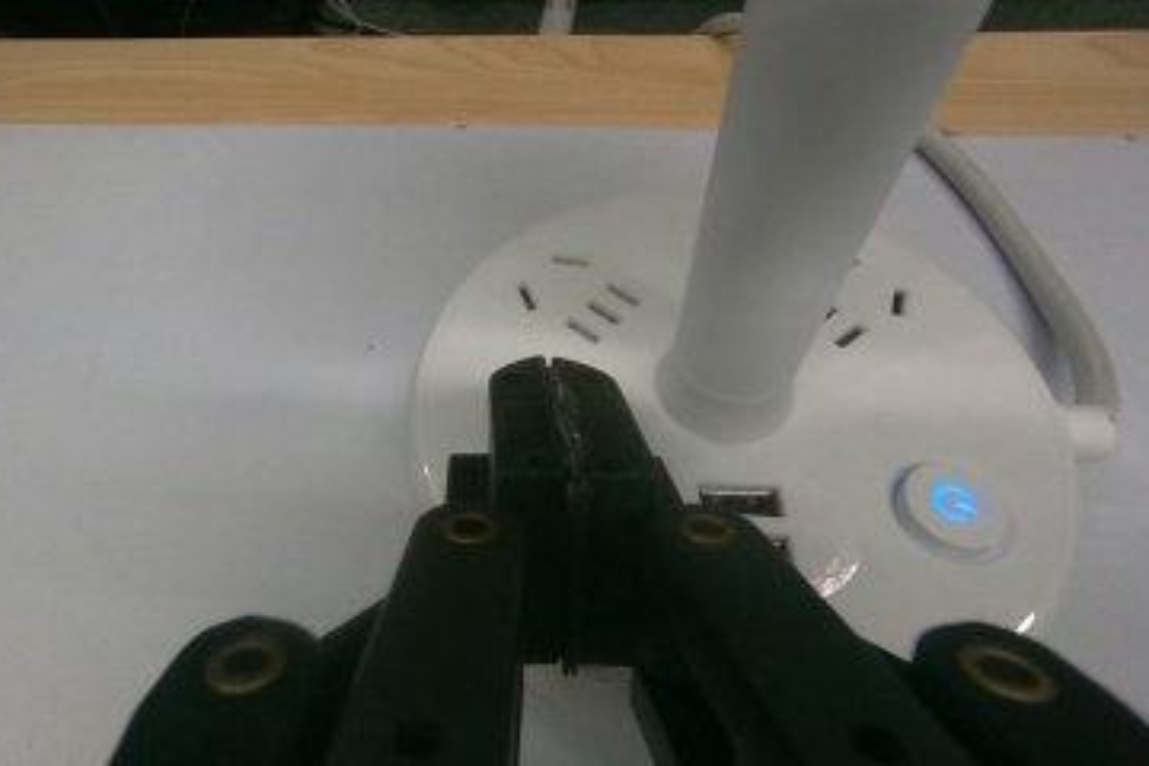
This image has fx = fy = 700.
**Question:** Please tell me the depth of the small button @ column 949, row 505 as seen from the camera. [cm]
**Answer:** I'd say 11.1 cm.

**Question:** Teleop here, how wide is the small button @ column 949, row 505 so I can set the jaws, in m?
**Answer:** I'd put it at 0.018 m.

